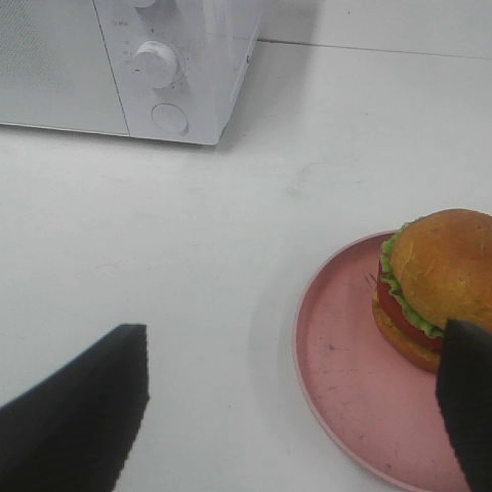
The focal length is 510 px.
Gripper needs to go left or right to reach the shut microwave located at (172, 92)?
left
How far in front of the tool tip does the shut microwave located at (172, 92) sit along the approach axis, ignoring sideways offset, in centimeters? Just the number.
39.8
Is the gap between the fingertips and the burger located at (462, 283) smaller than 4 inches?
no
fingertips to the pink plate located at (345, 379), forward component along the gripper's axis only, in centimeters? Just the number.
20.9
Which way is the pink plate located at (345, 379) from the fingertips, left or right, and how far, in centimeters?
4.2 right
